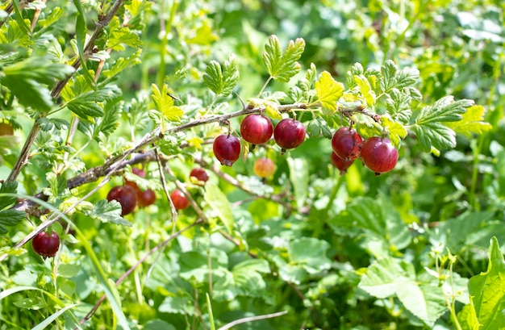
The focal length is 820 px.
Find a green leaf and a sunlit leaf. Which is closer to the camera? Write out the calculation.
Green leaf: at (375, 221), depth: about 45.8 cm
Sunlit leaf: at (282, 59), depth: about 34.0 cm
Compare the depths: 34.0 < 45.8
Answer: sunlit leaf
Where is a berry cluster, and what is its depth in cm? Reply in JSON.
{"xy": [259, 136], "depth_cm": 33.3}
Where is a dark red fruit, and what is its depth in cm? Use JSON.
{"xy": [379, 154], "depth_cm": 32.8}
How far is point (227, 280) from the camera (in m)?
0.409
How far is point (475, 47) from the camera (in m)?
0.533
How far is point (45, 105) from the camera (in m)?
0.287
